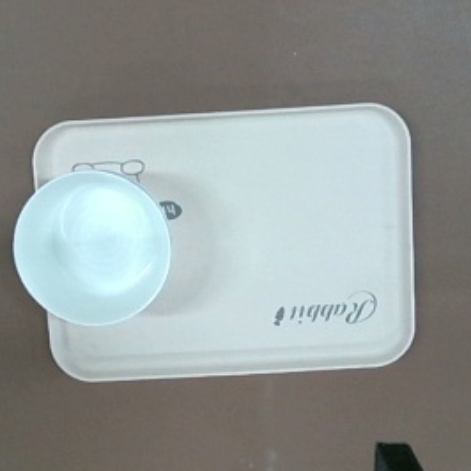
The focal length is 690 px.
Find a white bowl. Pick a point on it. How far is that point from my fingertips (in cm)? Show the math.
Where the fingertips would meet: pixel (174, 458), depth ≈ 16.4 cm
White bowl: pixel (92, 234), depth ≈ 55.7 cm
Ahead = object depth − fingertip depth = 55.7 − 16.4 = 39.3 cm
Right of the fingertips ≈ -9.1 cm
Down from the fingertips ≈ -3.3 cm
Straight-line distance = √(ahead² + right² + down²) = √(39.3² + (-9.1)² + (-3.3)²) = 40.5 cm
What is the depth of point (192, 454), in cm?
60.1
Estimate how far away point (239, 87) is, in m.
0.556
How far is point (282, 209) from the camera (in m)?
0.568
